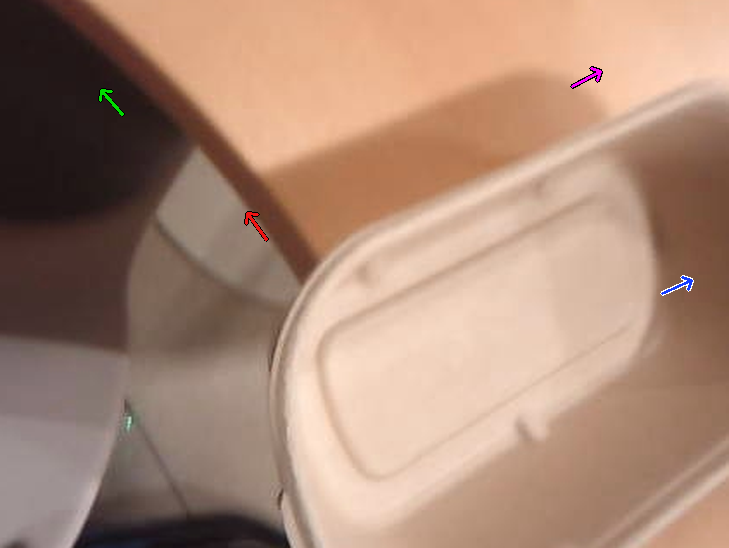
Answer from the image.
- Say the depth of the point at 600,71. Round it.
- About 27 cm
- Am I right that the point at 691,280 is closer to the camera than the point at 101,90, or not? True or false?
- False
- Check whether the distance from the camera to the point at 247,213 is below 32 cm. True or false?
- True
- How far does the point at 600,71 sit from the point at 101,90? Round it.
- About 17 cm
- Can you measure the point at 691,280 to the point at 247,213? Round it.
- About 16 cm
